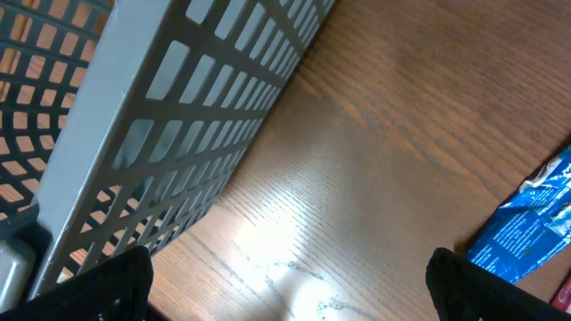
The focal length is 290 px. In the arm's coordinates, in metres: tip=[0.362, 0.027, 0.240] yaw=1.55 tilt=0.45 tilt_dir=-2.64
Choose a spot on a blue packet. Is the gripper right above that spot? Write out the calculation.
Blue packet: at (526, 233)
Going straight down, the gripper lands at: (336, 175)
Offset right in the image ≈ 0.185 m
Offset up in the image ≈ -0.045 m
Image right, in the arm's axes = (cos(yaw), sin(yaw)) = (cos(1.55), sin(1.55)) = (0.021, 1.000)
Image up, in the arm's axes = (-sin(yaw), cos(yaw)) = (-1.000, 0.021)
Move = offset right × image right + offset up × image up = 0.185 × (0.021, 1.000) + (-0.045) × (-1.000, 0.021) = (0.049, 0.184) m
Goal = tip + move = (0.362, 0.027) + (0.049, 0.184) = (0.411, 0.211) m
Distance to move = √(0.049² + 0.184²) = 0.190 m
Lined up (within 0.02 m)? 0.190 ≥ 0.02, so no
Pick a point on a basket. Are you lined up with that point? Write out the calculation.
Basket: at (135, 134)
Going straight down, the gripper lands at: (336, 175)
Offset right in the image ≈ -0.066 m
Offset up in the image ≈ 0.042 m
Image right, in the arm's axes = (cos(yaw), sin(yaw)) = (cos(1.55), sin(1.55)) = (0.021, 1.000)
Image up, in the arm's axes = (-sin(yaw), cos(yaw)) = (-1.000, 0.021)
Move = offset right × image right + offset up × image up = -0.066 × (0.021, 1.000) + 0.042 × (-1.000, 0.021) = (-0.043, -0.065) m
Goal = tip + move = (0.362, 0.027) + (-0.043, -0.065) = (0.319, -0.038) m
Distance to move = √((-0.043)² + (-0.065)²) = 0.078 m
Lined up (within 0.02 m)? 0.078 ≥ 0.02, so no
